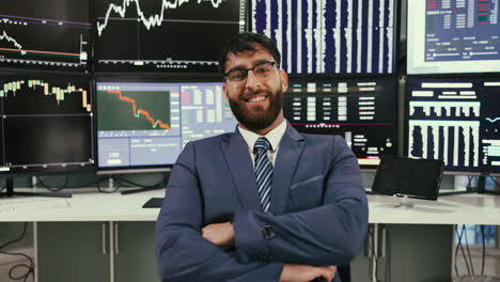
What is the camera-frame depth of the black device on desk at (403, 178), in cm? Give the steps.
Edges: (375, 172), (441, 179)
Physical size across the view ≈ 29.5 cm
Size in the image = √((441 − 375)² + (179 − 172)²) = 66 px
Focal length ≈ 420 px
Depth = focal length × physical size ÷ size in the image = 420 × 29.5 ÷ 66 = 187.7 cm
